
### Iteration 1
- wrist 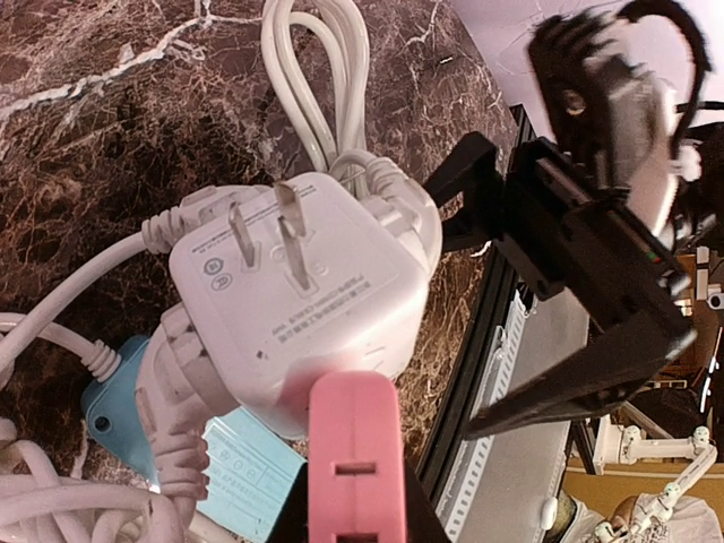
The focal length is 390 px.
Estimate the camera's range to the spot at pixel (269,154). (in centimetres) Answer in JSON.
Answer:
{"value_cm": 21}
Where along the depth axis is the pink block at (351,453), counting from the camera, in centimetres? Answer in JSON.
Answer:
{"value_cm": 6}
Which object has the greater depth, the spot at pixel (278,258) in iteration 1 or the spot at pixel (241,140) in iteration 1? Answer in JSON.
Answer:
{"value": "spot at pixel (241,140) in iteration 1"}

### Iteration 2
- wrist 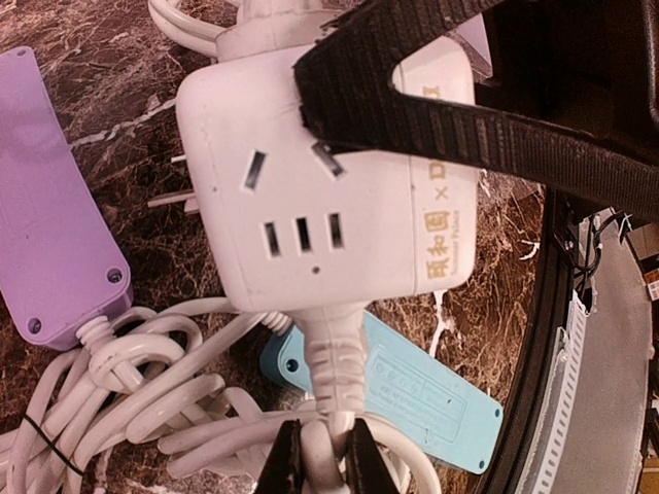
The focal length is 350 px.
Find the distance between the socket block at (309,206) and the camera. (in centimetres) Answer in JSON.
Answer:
{"value_cm": 7}
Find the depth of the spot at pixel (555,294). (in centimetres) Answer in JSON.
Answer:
{"value_cm": 33}

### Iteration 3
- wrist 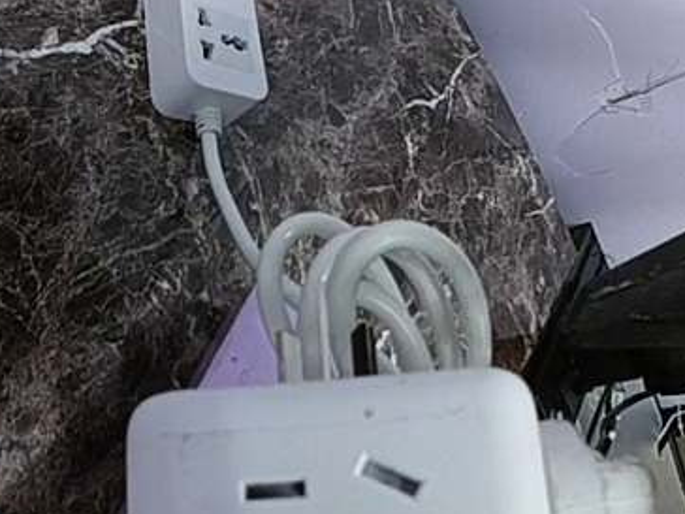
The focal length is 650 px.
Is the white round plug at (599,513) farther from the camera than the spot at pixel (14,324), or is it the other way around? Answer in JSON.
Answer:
{"value": "spot at pixel (14,324)"}
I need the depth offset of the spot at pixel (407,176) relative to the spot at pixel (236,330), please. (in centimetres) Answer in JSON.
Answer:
{"value_cm": 19}

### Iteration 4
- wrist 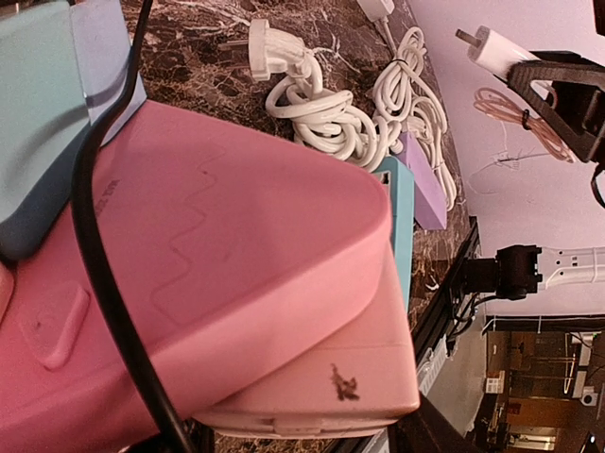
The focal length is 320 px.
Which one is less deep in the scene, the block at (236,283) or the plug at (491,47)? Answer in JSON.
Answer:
{"value": "block"}

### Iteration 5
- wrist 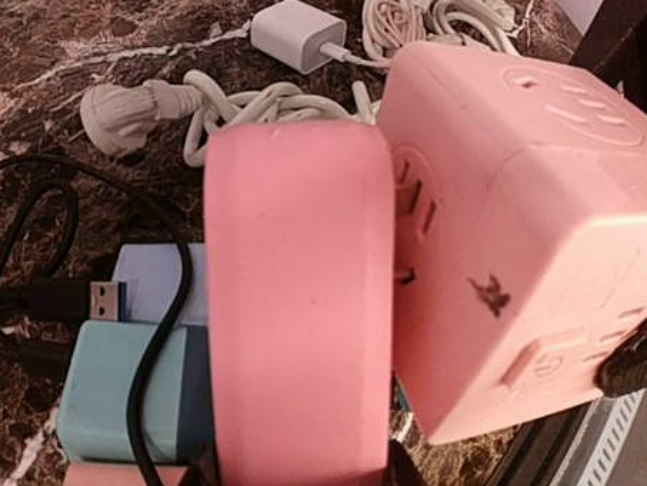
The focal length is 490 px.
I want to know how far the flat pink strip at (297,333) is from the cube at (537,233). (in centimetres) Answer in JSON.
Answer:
{"value_cm": 4}
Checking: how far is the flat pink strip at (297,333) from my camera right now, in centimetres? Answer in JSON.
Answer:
{"value_cm": 8}
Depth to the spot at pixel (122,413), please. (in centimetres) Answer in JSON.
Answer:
{"value_cm": 12}
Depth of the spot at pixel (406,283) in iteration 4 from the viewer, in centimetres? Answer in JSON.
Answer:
{"value_cm": 25}
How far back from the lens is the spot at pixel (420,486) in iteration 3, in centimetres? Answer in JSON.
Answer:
{"value_cm": 7}
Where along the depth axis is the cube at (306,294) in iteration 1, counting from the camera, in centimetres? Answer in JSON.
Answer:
{"value_cm": 9}
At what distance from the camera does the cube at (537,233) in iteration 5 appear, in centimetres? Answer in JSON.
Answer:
{"value_cm": 6}
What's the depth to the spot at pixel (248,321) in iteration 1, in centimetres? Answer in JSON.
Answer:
{"value_cm": 9}
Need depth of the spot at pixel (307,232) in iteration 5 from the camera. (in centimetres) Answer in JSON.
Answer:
{"value_cm": 7}
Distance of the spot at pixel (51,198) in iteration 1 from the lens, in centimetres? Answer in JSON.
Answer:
{"value_cm": 13}
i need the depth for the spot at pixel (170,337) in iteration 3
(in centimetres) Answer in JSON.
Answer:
{"value_cm": 26}
